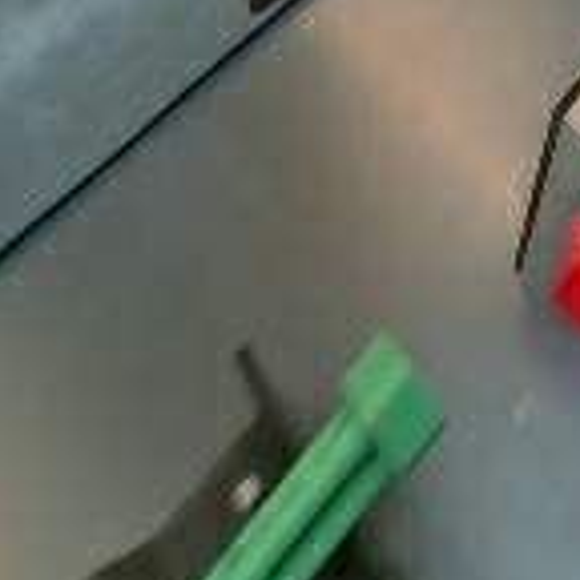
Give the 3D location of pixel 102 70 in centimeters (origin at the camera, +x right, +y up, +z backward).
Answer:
(-11.9, 10.6, -41.1)

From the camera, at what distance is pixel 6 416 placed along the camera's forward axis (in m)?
0.378

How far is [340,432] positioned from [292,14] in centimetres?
27.4

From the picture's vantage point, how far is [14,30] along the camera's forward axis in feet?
1.286

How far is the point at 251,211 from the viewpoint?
40.2cm

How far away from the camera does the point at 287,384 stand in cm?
36.3

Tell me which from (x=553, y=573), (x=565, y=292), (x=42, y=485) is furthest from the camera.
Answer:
(x=42, y=485)

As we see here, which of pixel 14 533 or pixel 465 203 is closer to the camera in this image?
pixel 14 533

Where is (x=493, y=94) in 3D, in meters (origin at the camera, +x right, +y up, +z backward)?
(0.138, 0.100, -0.409)

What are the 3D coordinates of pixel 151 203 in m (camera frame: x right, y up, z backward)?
(-0.088, 0.042, -0.413)

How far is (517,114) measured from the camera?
1.317 ft

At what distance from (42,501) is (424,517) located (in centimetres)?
20.4

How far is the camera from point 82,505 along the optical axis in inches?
14.01

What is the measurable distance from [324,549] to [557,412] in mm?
151

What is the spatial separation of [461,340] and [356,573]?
113mm

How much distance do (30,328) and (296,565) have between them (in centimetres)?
21.0

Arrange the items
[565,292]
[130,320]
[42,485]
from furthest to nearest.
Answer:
[130,320] → [42,485] → [565,292]

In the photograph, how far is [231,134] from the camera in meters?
0.423

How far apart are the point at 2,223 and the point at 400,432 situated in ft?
0.905

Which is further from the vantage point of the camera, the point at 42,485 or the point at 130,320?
the point at 130,320

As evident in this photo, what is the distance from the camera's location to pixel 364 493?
266 mm

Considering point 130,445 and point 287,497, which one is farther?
point 130,445

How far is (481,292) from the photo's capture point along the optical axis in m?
0.365
